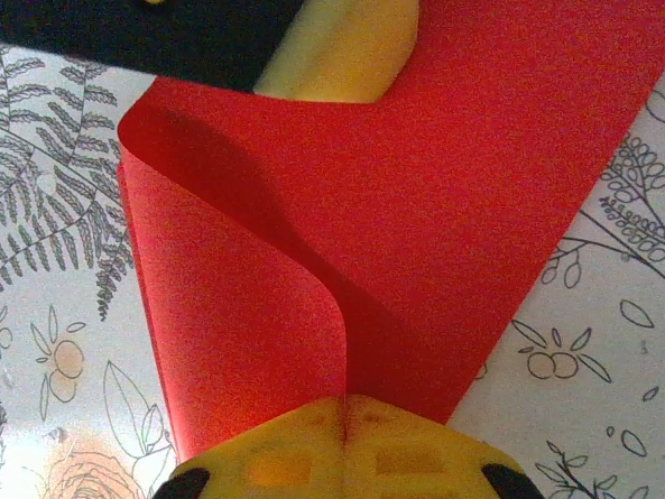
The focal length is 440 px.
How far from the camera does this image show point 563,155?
7.9 cm

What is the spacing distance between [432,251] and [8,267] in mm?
120

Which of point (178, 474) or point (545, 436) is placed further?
point (545, 436)

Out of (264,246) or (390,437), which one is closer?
(390,437)

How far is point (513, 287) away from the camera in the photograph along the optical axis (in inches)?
3.26

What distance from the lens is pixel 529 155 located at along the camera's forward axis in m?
0.081

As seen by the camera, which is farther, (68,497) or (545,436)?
(68,497)

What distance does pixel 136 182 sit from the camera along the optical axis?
0.109 m

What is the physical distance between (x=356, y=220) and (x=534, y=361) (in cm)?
4.5

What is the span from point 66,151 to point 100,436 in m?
0.077

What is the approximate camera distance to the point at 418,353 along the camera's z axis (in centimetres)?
8.8

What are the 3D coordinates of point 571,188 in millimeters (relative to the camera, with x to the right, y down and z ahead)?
(44, -11, 79)

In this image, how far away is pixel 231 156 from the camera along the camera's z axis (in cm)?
10.0

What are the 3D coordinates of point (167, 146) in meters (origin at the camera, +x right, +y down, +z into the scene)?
(-0.039, -0.025, 0.105)

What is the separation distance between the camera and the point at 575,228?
81 millimetres

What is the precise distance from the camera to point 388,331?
0.293 ft
